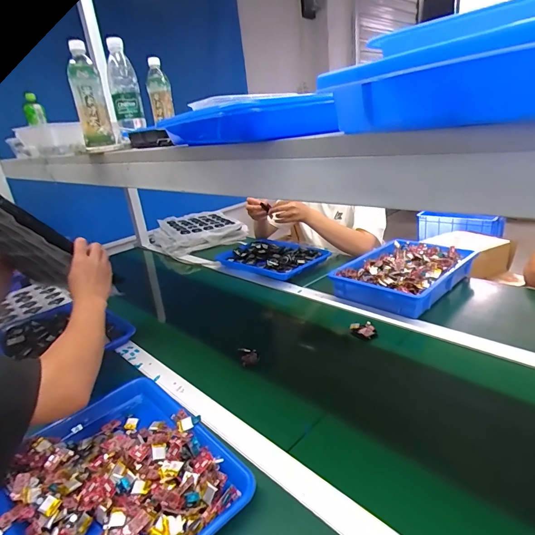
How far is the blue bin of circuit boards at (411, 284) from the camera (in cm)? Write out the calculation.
Edge pixels: (329, 277), (476, 253)
Actual size ~ 38.1 cm
Apparent size = sqrt((476 - 329)**2 + (277 - 253)**2) = 149 px
Focal length ~ 360 px
Distance from the camera = focal length * actual size / apparent size = 360 * 38.1 / 149 = 92.1 cm
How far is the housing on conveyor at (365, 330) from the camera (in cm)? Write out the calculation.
Edge pixels: (349, 331), (377, 331)
Actual size ~ 5.9 cm
Apparent size = 377 - 349 = 28 px
Distance from the camera = focal length * actual size / apparent size = 360 * 5.9 / 28 = 75.9 cm
